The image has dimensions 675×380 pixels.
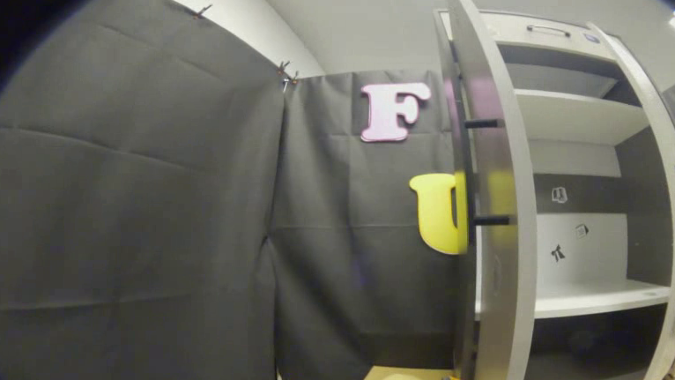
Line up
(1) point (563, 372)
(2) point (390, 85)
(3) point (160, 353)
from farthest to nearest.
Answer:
1. (2) point (390, 85)
2. (3) point (160, 353)
3. (1) point (563, 372)

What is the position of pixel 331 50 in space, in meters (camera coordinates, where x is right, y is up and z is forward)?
(-0.109, 1.662, 2.615)

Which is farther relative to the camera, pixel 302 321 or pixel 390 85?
pixel 390 85

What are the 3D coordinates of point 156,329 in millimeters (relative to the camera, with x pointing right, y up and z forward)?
(-489, -365, 533)

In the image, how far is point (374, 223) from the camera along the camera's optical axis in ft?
3.13

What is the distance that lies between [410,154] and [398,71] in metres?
0.54

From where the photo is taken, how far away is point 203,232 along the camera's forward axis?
0.76 metres

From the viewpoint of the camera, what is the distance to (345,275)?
923 millimetres

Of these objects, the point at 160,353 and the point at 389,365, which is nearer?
the point at 160,353

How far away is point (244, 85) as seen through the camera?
41.17 inches

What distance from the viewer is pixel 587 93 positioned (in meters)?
0.52

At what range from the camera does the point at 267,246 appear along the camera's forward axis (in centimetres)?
99.8

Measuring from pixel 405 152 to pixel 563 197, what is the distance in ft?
1.91

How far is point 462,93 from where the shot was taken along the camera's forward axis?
0.49 metres

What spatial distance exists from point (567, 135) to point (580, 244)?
0.35m

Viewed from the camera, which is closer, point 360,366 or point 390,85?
point 360,366

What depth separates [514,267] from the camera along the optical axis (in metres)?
0.18

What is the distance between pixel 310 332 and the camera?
893mm

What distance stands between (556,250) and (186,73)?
1.27 meters

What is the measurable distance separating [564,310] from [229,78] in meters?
1.25

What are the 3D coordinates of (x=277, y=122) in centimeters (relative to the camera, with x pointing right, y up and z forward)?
(-26.9, 34.7, 120.2)

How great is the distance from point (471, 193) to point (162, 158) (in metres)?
0.76

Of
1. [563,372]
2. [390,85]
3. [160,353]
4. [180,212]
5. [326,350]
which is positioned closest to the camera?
[563,372]
